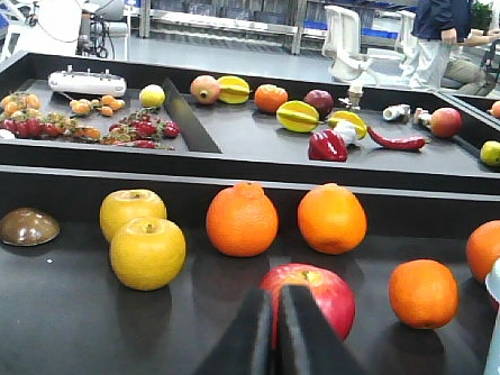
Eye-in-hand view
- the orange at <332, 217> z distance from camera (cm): 73
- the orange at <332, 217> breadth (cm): 9
